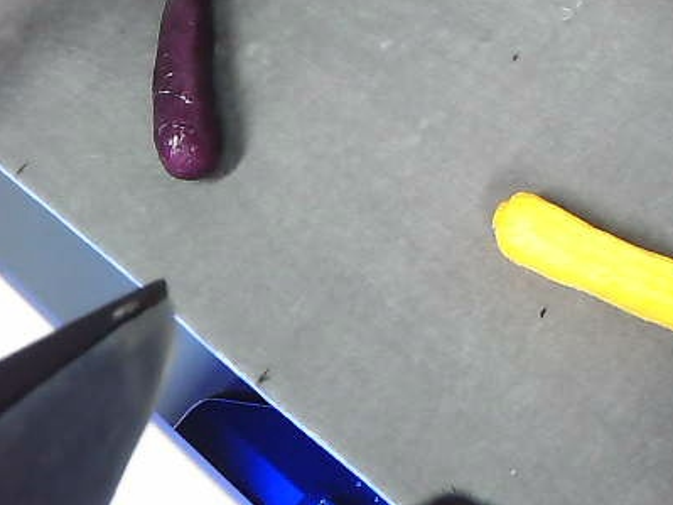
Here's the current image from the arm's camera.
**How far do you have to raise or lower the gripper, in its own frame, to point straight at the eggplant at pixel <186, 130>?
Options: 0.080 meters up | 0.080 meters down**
0.080 meters down

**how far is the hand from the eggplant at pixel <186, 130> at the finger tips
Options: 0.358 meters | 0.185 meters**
0.358 meters

